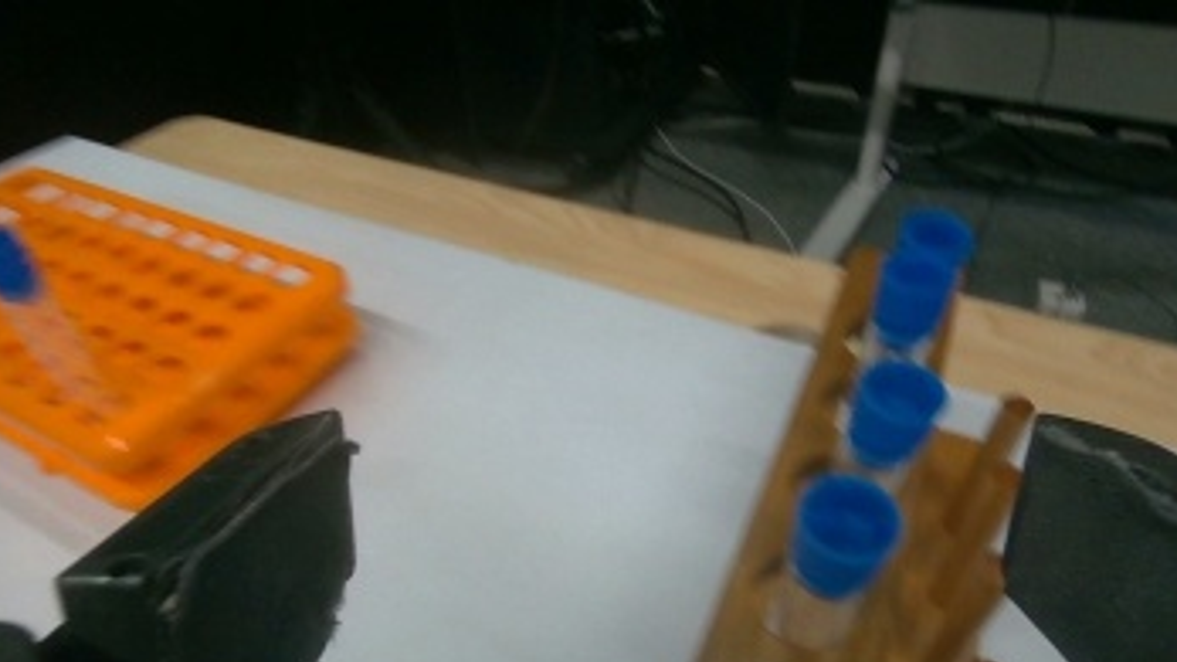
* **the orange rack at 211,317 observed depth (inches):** 11.7
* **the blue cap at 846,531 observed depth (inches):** 4.9
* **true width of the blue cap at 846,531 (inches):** 0.6
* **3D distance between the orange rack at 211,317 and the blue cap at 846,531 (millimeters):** 269
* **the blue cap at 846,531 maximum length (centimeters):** 2.2
